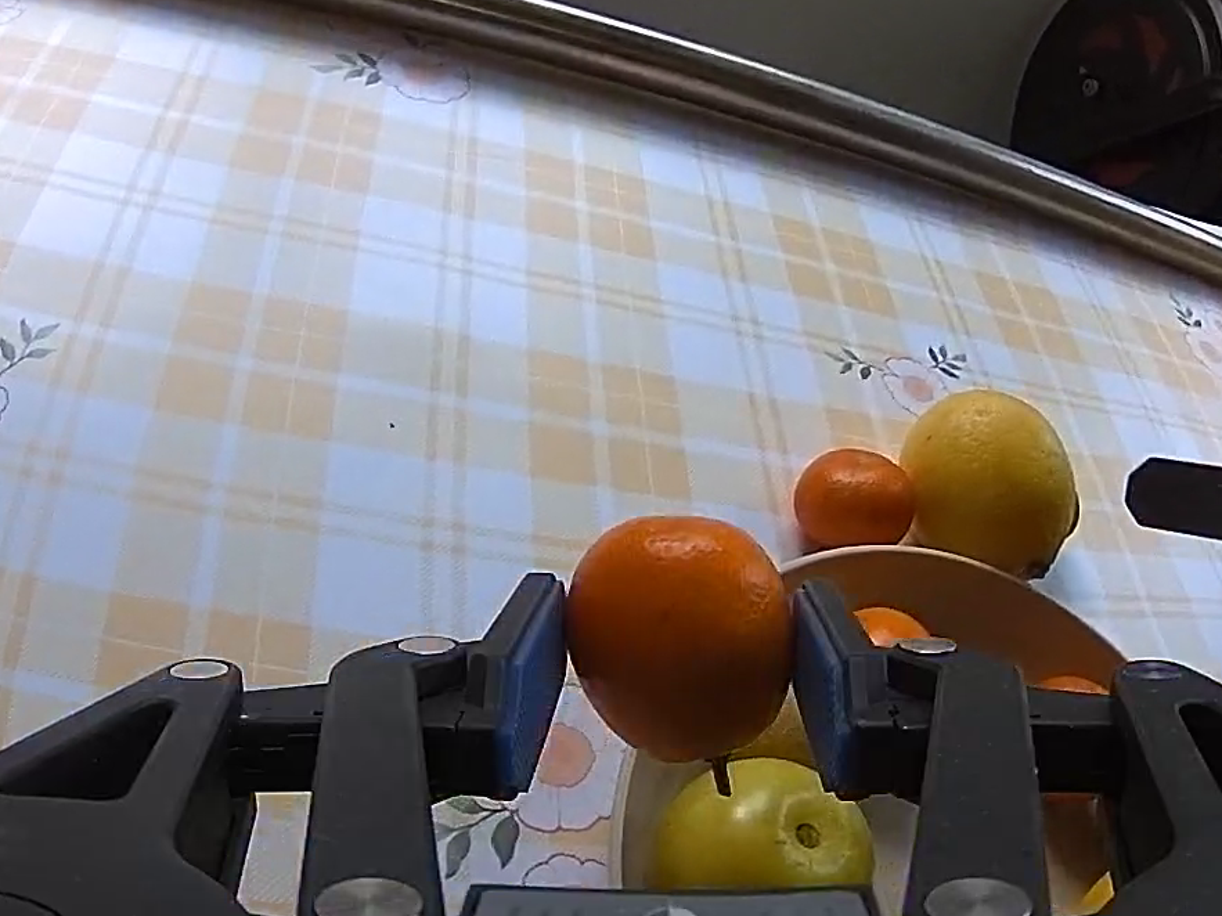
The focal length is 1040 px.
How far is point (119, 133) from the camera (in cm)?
30.3
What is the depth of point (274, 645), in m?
0.218
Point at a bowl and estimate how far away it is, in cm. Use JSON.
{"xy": [972, 603], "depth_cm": 28.6}
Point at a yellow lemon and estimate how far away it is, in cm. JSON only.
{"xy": [987, 466], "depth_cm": 29.2}
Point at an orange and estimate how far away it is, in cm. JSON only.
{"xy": [680, 616], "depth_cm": 13.5}
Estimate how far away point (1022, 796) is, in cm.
7.3
